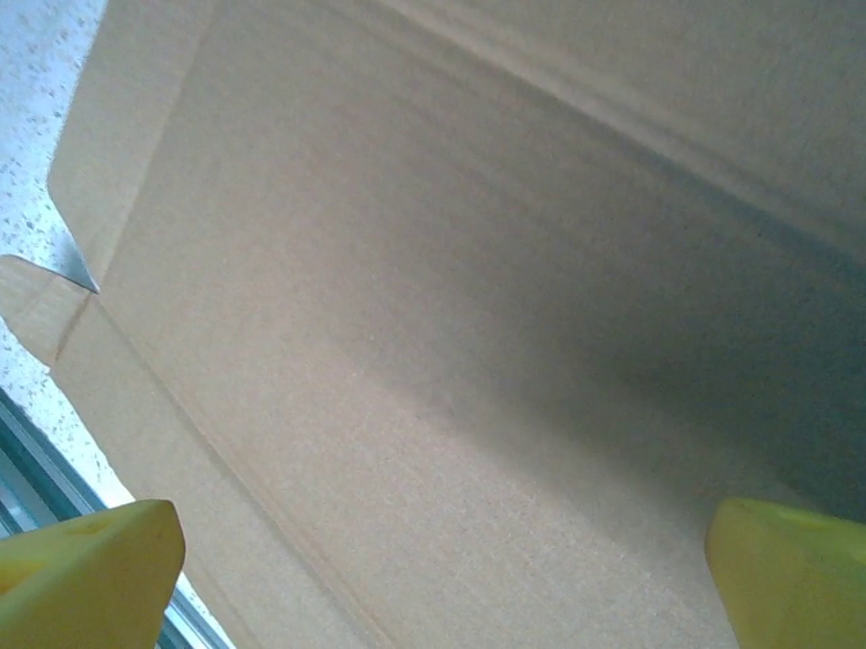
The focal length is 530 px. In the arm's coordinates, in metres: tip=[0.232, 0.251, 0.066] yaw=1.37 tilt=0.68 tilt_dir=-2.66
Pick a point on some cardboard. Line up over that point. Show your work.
Cardboard: at (482, 287)
Spot straight below the gripper: (537, 467)
Gap right in the image ≈ -0.014 m
Gap up in the image ≈ 0.049 m
Image right, in the arm's axes = (cos(yaw), sin(yaw)) = (cos(1.37), sin(1.37)) = (0.199, 0.980)
Image up, in the arm's axes = (-sin(yaw), cos(yaw)) = (-0.980, 0.199)
Move = gap right * image right + gap up * image up = -0.014 * (0.199, 0.980) + 0.049 * (-0.980, 0.199) = (-0.051, -0.004) m
New position = tip + move = (0.232, 0.251) + (-0.051, -0.004) = (0.181, 0.247) m
Distance to move = sqrt((-0.051)^2 + (-0.004)^2) = 0.051 m
Lined up before moving (within 0.02 m)? 0.051 >= 0.02, so no
